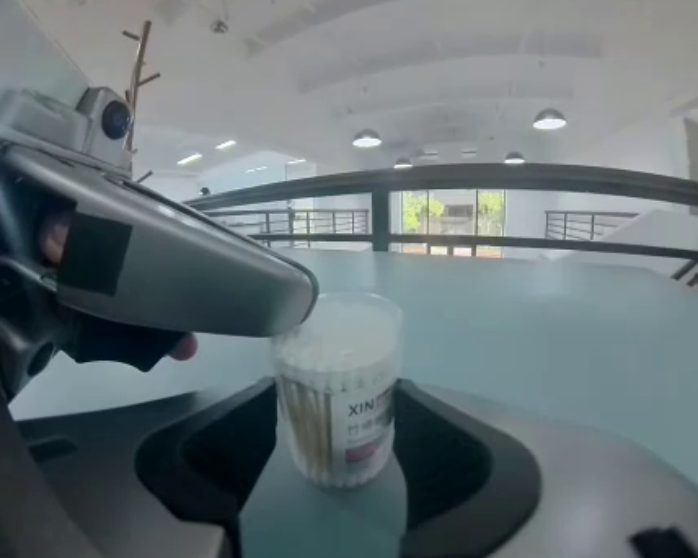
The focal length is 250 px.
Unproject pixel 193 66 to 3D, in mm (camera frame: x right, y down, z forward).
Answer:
(-2253, -3063, 2461)

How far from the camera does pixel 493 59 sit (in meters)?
2.90

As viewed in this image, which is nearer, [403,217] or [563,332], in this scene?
[563,332]

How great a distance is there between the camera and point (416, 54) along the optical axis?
3.16m

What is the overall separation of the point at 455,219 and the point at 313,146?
3.94 metres

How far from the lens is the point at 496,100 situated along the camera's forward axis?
387.6 centimetres

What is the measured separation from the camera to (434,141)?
5.43 m

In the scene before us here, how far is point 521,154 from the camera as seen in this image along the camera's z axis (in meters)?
4.89

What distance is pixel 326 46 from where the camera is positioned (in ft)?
9.82

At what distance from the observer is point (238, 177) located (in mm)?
5125

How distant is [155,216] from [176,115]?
14.876ft

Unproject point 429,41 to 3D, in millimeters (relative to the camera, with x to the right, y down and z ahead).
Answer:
(1325, -3725, 2838)

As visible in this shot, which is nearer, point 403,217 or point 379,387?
point 379,387

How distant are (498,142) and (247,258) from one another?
7.06 meters

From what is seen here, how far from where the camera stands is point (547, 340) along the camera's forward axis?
0.763ft

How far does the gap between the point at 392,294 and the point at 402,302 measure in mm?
39

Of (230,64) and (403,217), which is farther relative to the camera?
(403,217)

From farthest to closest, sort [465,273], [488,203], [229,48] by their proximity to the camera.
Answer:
[488,203] > [229,48] > [465,273]

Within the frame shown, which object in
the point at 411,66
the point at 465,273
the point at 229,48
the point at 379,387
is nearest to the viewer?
the point at 379,387

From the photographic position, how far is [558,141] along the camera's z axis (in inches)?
167.19

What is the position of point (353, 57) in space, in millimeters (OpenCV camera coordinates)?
(100, -3736, 3284)

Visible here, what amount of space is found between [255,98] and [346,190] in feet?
14.00

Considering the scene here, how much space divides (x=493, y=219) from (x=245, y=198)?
6411 mm
